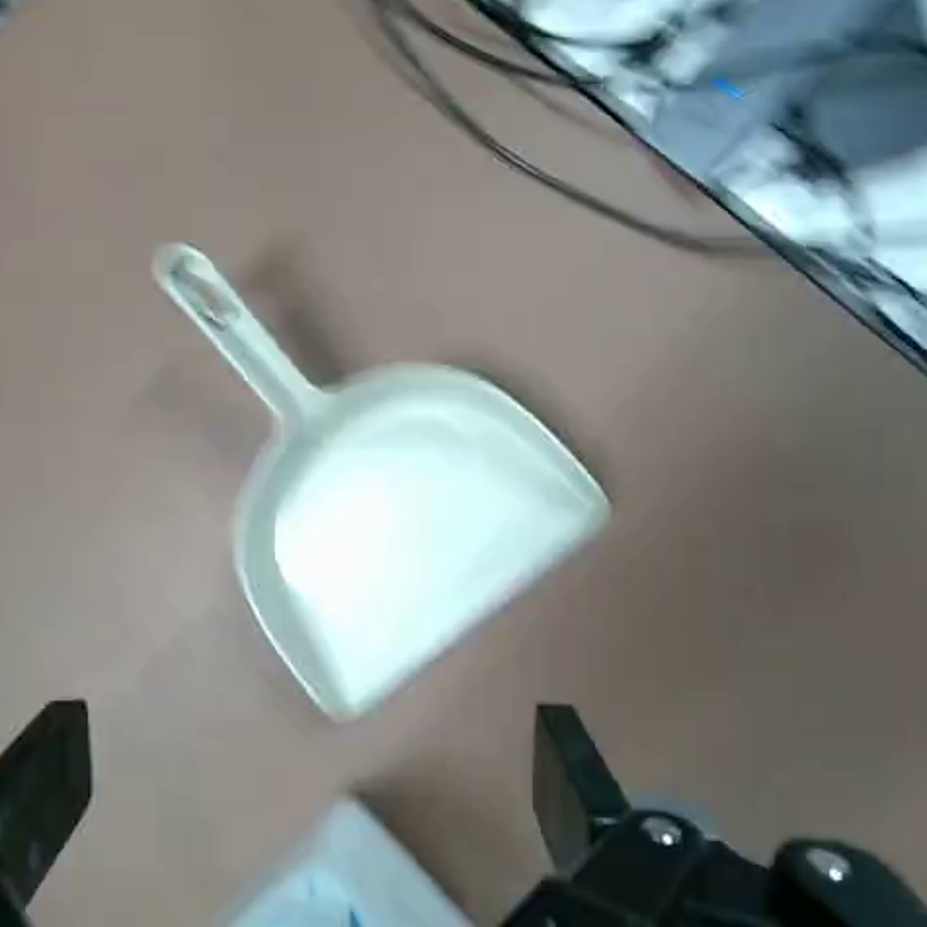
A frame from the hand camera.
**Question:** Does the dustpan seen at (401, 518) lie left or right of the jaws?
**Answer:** Right.

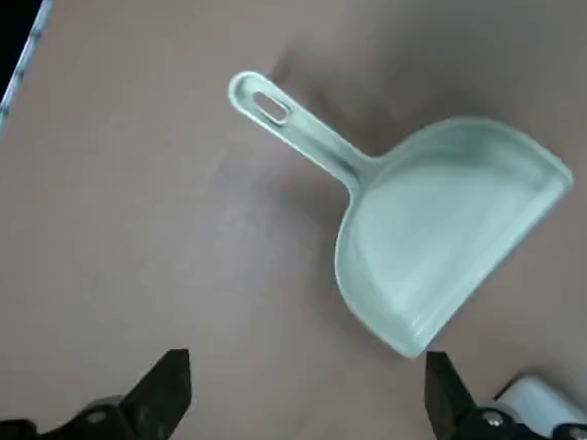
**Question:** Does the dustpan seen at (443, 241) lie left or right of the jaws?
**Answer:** Right.

